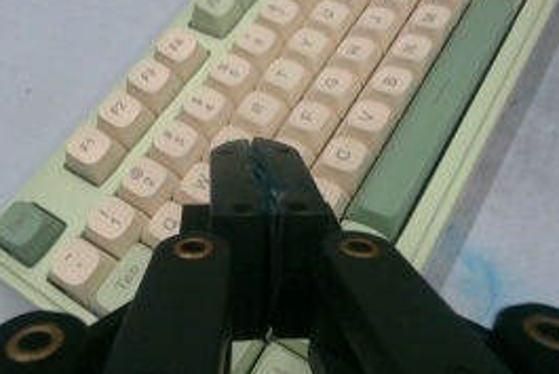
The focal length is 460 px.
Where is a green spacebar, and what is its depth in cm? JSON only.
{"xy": [384, 199], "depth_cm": 15.0}
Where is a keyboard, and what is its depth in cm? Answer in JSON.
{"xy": [351, 55], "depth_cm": 18.0}
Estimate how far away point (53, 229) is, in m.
0.16
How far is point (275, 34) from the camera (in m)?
0.19
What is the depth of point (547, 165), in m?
0.17
